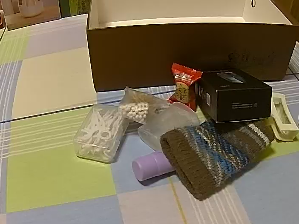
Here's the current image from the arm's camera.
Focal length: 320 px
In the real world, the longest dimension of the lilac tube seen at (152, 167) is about 4.6 cm.
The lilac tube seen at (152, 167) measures 3.3 cm across.
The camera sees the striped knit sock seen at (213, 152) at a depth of 41.1 cm.
